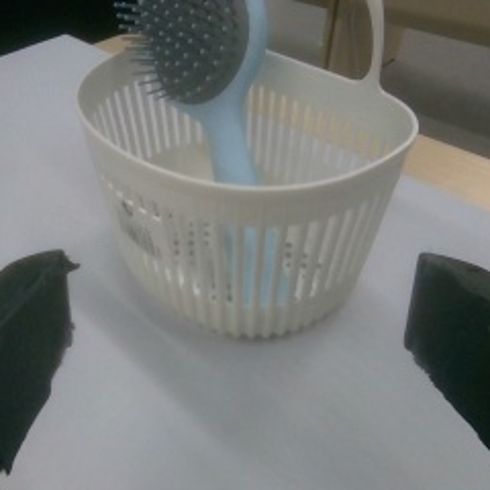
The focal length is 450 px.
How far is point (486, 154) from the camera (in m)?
1.509
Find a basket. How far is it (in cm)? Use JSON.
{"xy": [331, 131], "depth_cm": 23.2}
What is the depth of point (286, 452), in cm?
18.7
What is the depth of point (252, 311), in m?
0.210
